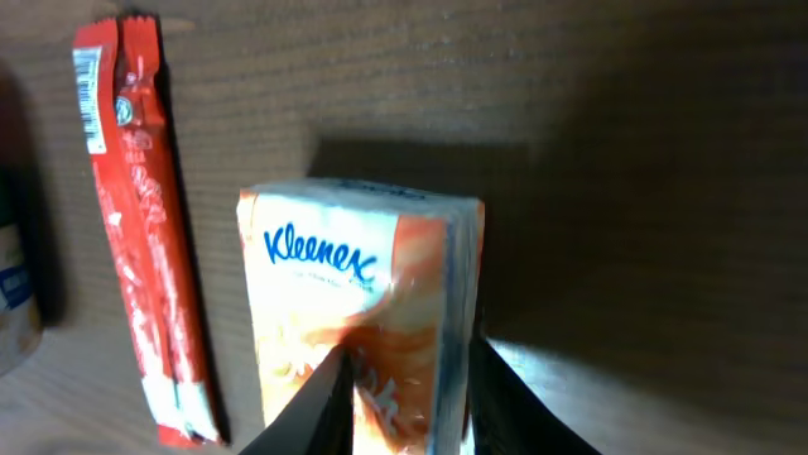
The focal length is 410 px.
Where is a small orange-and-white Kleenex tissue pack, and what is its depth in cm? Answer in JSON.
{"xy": [362, 248], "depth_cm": 7.9}
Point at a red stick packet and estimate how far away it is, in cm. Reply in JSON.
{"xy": [116, 49], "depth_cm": 12.0}
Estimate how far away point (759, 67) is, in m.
0.071
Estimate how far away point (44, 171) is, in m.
0.167
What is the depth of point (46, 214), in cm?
17.4
